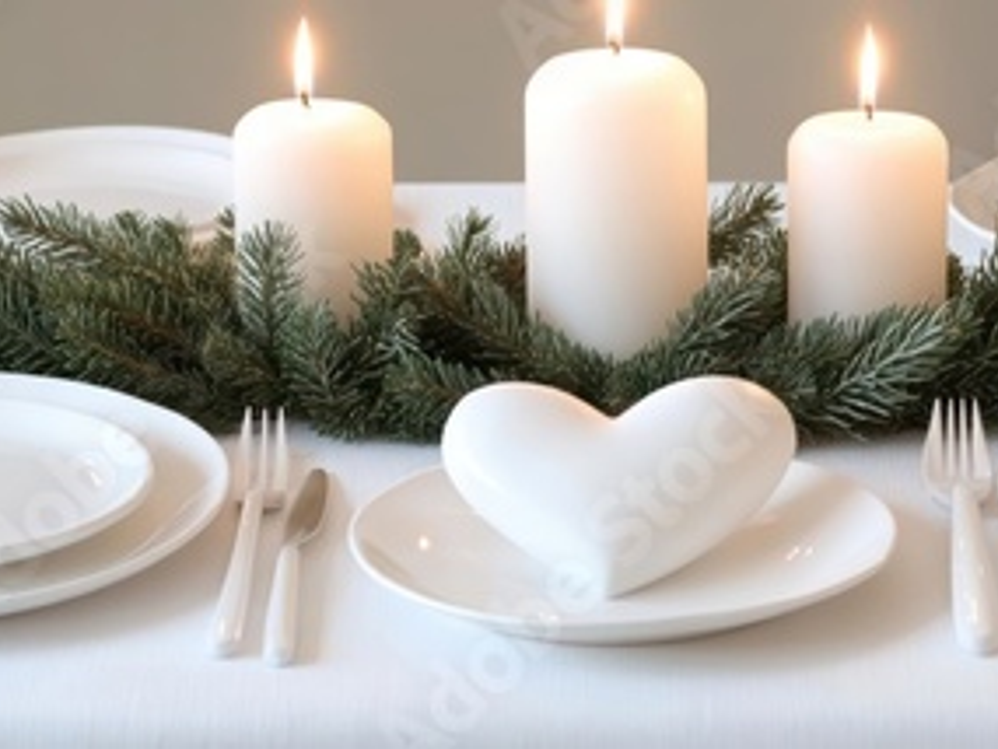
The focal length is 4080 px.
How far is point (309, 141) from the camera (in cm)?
175.4
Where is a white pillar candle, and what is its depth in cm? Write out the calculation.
Position in the image: (316, 183)
Opposite edges: (302, 22), (351, 313)
Span in pixels = √((351 - 302)² + (313 - 22)²) = 295 px
Real span ≈ 12.7 cm
Depth = focal length · real span / span in pixels = 4080 · 12.7 / 295 = 175.6 cm
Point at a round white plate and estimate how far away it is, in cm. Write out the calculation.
Position in the image: (681, 603)
Opposite edges: (365, 568), (884, 561)
Span in pixels = √((884 - 365)² + (568 - 561)²) = 519 px
Real span ≈ 19.5 cm
Depth = focal length · real span / span in pixels = 4080 · 19.5 / 519 = 153.3 cm
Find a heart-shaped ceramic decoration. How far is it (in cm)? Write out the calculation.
Position in the image: (618, 474)
Opposite edges: (453, 481), (786, 467)
Span in pixels = √((786 - 453)² + (481 - 467)²) = 333 px
Real span ≈ 12.4 cm
Depth = focal length · real span / span in pixels = 4080 · 12.4 / 333 = 151.9 cm
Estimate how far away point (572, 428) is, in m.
1.534
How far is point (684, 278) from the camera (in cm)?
175.0
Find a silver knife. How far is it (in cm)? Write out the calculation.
Position in the image: (292, 568)
Opposite edges: (274, 663), (313, 470)
Span in pixels = √((313 - 274)² + (663 - 470)²) = 197 px
Real span ≈ 7.7 cm
Depth = focal length · real span / span in pixels = 4080 · 7.7 / 197 = 159.5 cm
